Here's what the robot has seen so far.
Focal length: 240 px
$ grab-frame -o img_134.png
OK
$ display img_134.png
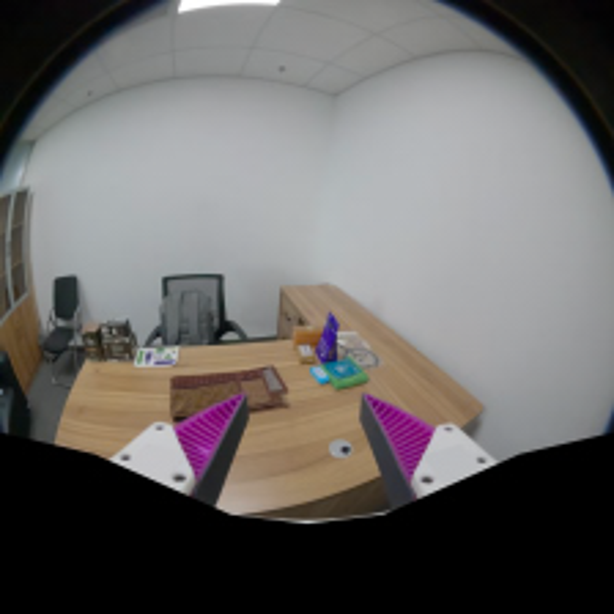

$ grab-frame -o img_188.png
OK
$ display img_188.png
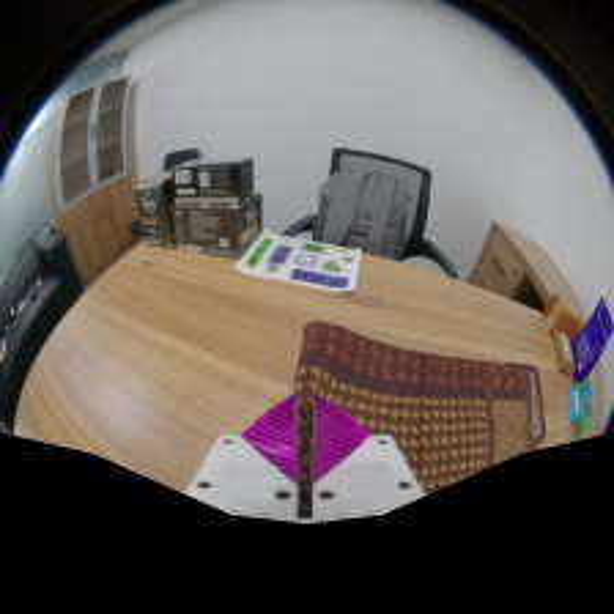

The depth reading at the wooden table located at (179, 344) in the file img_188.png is 0.3 metres.
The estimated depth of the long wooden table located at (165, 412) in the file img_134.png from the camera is 0.6 metres.
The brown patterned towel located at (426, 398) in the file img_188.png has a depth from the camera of 0.2 metres.
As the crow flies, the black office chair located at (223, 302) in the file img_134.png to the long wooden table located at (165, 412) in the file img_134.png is 1.0 metres.
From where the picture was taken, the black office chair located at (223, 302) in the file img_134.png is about 1.5 metres away.
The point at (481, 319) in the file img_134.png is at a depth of 0.9 metres.
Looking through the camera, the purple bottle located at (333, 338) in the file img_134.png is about 0.9 metres away.
